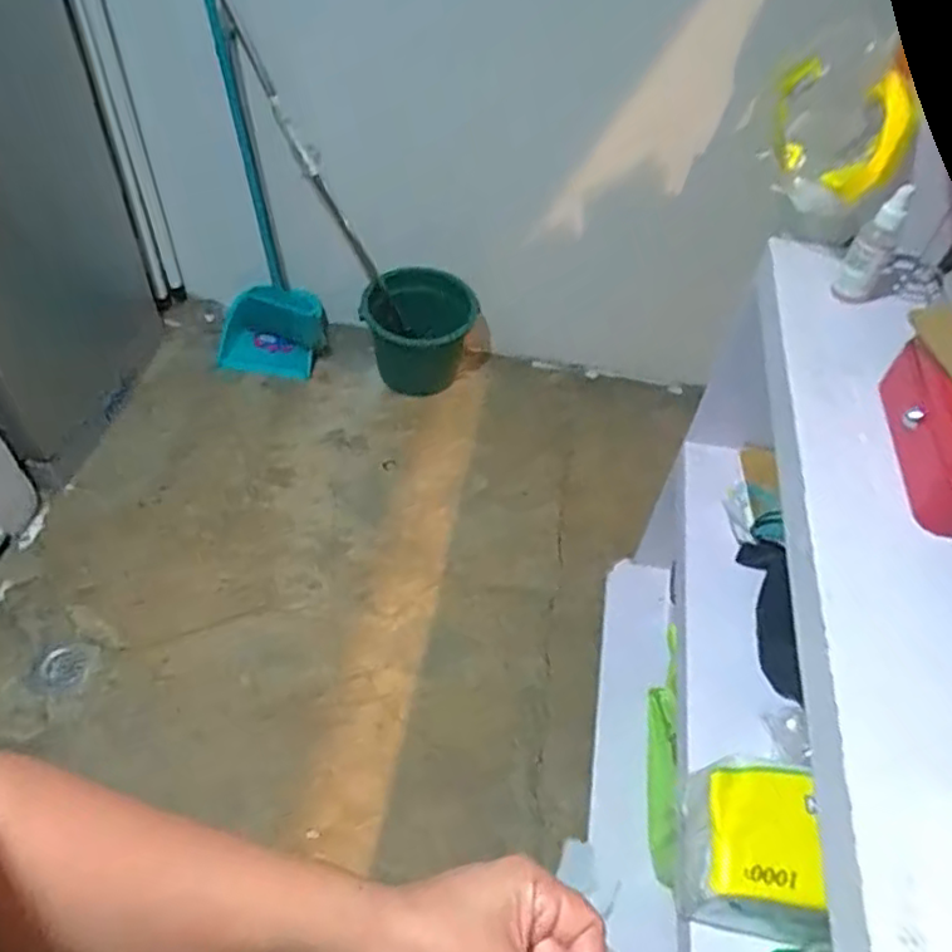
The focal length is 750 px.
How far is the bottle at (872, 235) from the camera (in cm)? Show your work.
Edges: (903, 184), (844, 301)
Real size ≈ 14.5 cm
Size in the image = √((903 - 844)² + (301 - 184)²) = 131 px
Distance = focal length · real size / size in the image = 750 · 14.5 / 131 = 83.0 cm
